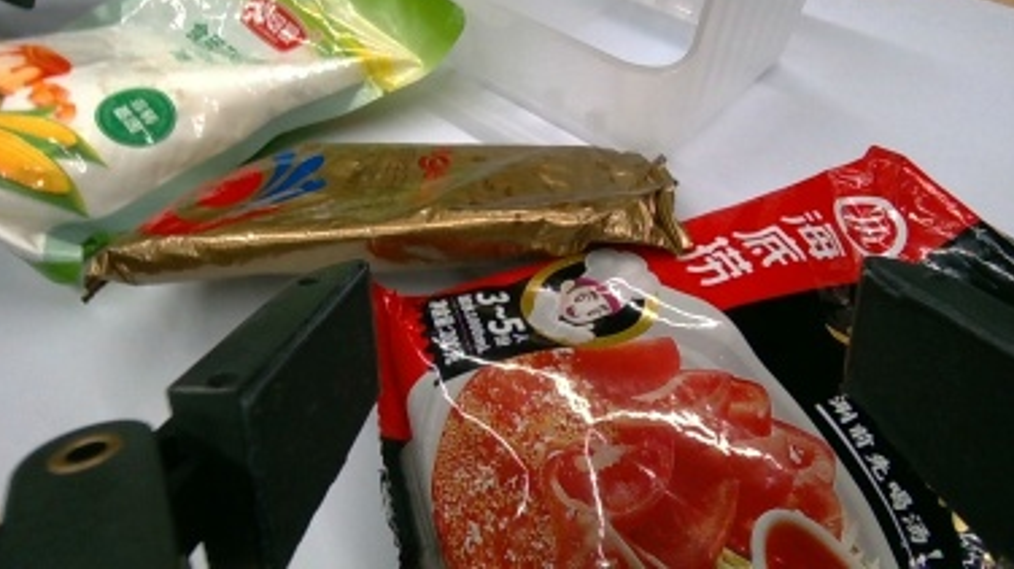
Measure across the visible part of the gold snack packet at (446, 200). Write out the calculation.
Real span ~ 16.8 cm
Edges: (147, 223), (671, 184)
Apparent span = sqrt((671 - 147)**2 + (223 - 184)**2) = 525 px
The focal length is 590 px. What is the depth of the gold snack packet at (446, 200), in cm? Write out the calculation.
Distance from the camera = focal length * real span / apparent span = 590 * 16.8 / 525 = 18.9 cm
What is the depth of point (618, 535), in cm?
12.4
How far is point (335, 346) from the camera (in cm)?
7.9
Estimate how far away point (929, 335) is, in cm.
7.5
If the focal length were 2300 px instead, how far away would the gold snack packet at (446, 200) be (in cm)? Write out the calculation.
Distance from the camera = focal length * real span / apparent span = 2300 * 16.8 / 525 = 73.6 cm
